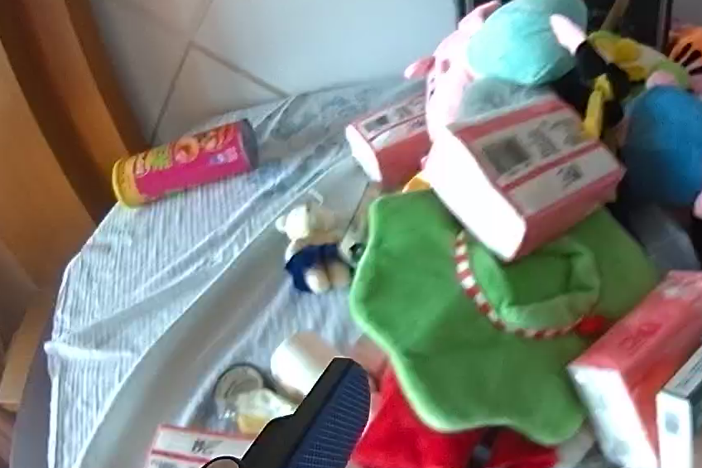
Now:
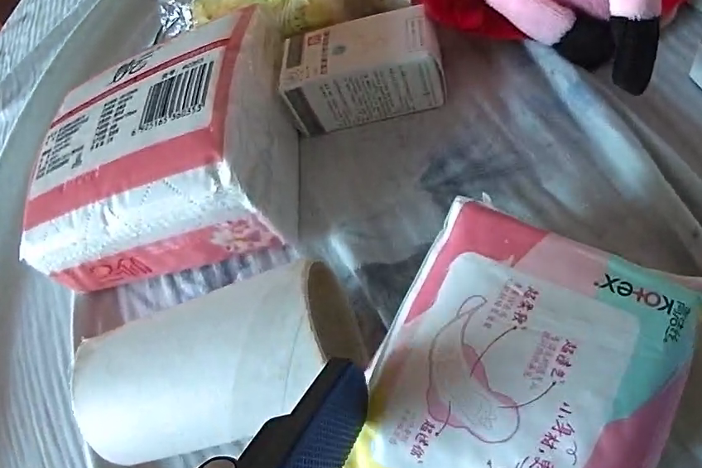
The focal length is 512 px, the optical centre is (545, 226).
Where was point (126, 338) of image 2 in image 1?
out of view
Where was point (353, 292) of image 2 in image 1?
out of view
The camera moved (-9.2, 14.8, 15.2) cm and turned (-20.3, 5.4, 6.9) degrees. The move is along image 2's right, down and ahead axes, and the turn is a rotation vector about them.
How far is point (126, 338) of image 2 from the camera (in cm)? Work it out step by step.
Same point in image 1: out of view, so can't triangulate
Estimated depth ~ 11.8 cm
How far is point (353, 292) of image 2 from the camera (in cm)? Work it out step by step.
Same point in image 1: out of view, so can't triangulate
Estimated depth ~ 16.6 cm
